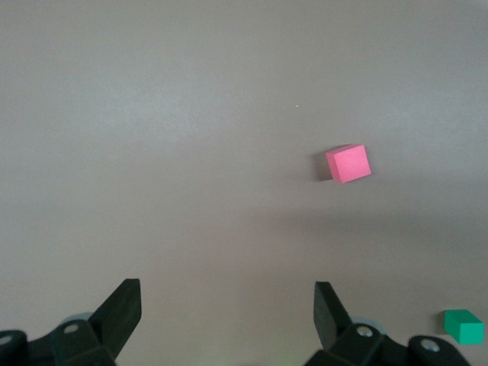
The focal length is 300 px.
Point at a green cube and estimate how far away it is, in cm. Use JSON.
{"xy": [463, 325], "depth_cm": 62.7}
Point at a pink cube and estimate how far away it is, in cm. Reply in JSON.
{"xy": [348, 164], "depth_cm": 56.5}
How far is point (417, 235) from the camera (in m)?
0.647
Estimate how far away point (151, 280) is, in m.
0.674
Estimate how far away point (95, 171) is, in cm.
63.5
